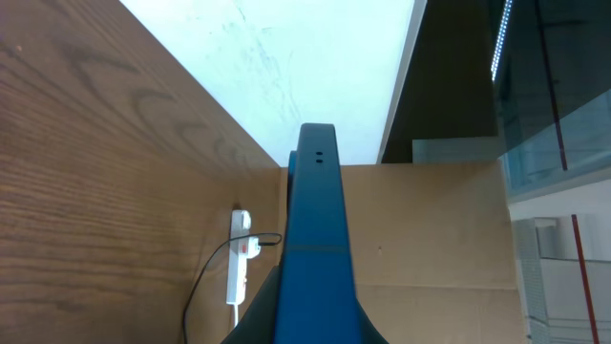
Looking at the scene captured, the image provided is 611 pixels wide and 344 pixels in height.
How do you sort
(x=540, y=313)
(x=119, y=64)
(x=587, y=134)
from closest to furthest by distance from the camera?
(x=119, y=64) → (x=587, y=134) → (x=540, y=313)

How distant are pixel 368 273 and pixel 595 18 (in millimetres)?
1960

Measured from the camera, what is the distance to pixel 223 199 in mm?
675

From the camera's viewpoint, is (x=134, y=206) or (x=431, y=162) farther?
(x=431, y=162)

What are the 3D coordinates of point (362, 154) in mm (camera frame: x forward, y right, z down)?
(1007, 176, -58)

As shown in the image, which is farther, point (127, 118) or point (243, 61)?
point (243, 61)

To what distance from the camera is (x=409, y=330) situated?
3.148 ft

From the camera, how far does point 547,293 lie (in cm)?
290.1

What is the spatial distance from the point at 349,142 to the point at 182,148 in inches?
20.15

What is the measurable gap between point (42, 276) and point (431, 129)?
103.8 cm

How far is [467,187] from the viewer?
1.013 m

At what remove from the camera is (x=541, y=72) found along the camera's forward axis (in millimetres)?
2126

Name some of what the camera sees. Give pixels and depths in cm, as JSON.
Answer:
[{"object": "socket", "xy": [239, 263], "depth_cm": 67.9}, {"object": "cardboard wall", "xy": [431, 238], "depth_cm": 100.5}]

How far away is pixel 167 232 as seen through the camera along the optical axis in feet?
1.524

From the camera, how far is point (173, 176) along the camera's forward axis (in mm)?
480

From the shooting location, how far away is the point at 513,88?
2.313m

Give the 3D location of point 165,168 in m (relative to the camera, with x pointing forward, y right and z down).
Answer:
(0.461, -0.212, -0.005)

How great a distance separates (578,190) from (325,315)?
2676mm
